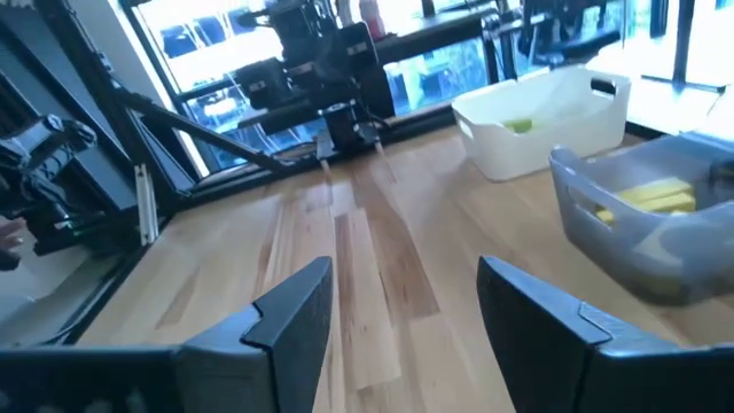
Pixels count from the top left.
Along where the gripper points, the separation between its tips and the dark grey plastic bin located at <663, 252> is 4.5 inches.
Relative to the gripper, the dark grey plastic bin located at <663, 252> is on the right.
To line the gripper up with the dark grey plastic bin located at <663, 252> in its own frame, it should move 6.8 inches to the right and 2.1 inches down.
